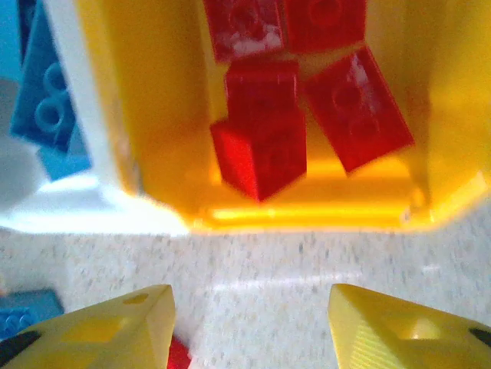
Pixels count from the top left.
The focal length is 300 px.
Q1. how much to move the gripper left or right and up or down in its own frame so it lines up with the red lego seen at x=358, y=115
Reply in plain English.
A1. The alignment correction needed for the red lego seen at x=358, y=115 in gripper coordinates is 47 mm right and 43 mm up.

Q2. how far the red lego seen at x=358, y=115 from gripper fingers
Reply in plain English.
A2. The straight-line distance between the gripper tips and the red lego seen at x=358, y=115 is 89 mm.

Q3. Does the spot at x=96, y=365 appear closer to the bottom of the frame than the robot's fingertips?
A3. Yes.

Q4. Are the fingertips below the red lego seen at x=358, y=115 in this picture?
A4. Yes.

